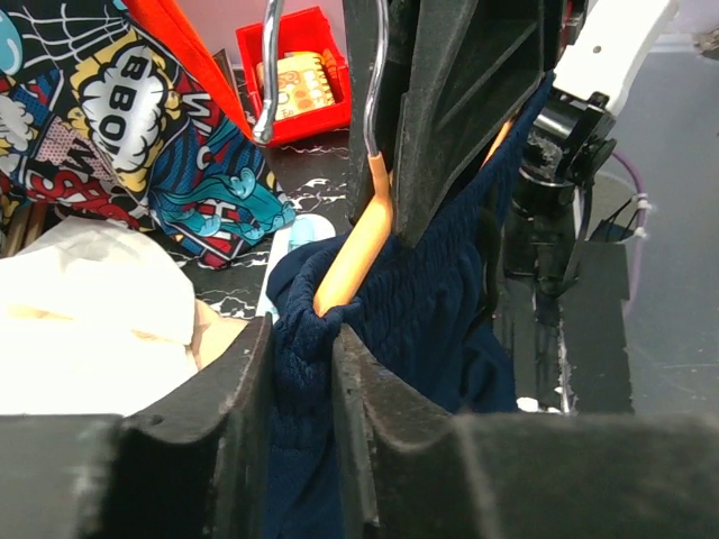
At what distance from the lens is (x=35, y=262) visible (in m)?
0.445

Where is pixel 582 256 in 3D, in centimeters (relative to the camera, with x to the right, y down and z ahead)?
(22.4, -1.3, 51.6)

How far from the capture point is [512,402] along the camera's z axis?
17.11 inches

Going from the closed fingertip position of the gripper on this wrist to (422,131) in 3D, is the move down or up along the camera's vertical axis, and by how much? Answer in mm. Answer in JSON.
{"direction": "up", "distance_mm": 59}

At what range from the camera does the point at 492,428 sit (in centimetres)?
3.4

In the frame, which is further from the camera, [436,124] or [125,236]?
[125,236]

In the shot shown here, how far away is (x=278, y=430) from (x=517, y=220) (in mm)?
445

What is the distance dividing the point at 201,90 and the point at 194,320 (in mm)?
224

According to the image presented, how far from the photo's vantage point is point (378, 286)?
0.172 meters

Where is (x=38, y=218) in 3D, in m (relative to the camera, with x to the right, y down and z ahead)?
(-0.408, -0.066, 0.577)

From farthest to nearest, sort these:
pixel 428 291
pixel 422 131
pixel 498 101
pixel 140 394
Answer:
1. pixel 140 394
2. pixel 428 291
3. pixel 498 101
4. pixel 422 131

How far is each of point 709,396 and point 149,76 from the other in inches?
21.81

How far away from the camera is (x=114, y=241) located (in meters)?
0.560

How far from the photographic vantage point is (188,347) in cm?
46.2

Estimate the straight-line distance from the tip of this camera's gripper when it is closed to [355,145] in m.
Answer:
0.061

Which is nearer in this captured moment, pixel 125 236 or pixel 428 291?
pixel 428 291

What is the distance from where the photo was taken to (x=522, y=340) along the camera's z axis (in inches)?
18.75

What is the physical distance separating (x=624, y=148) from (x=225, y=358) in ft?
1.975

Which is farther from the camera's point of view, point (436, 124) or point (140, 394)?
point (140, 394)

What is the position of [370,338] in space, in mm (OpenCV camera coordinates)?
(3, 24, 170)

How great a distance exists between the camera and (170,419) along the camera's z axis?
72mm

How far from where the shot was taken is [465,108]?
16.0 centimetres

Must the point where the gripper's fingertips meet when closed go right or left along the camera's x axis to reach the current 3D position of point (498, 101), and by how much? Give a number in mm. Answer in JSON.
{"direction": "right", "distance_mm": 64}

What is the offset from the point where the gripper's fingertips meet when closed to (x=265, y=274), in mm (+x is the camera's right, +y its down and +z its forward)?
(-87, -14, 384)

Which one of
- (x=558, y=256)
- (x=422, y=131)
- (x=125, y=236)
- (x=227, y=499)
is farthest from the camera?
(x=125, y=236)

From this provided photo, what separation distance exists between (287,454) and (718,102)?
0.687 metres

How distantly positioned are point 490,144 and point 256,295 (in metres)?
0.331
